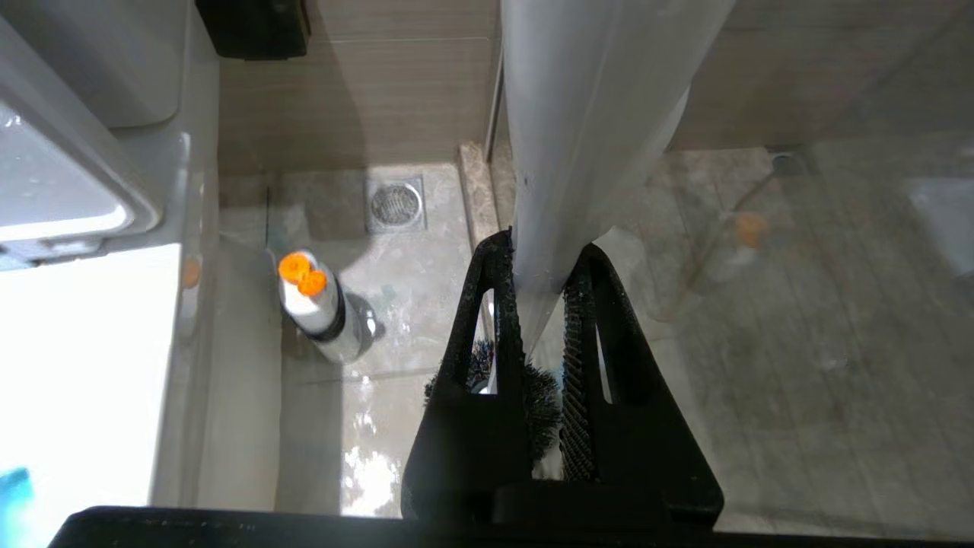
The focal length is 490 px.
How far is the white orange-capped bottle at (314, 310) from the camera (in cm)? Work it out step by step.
Physical size ≈ 6.3 cm
Edge pixels: (297, 325), (341, 289)
Apparent size = √((341 − 297)² + (325 − 289)²) = 57 px
Depth = focal length × physical size / apparent size = 490 × 6.3 / 57 = 54.2 cm
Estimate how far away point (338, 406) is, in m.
0.71
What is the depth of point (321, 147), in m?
0.80
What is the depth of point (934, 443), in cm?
75.7
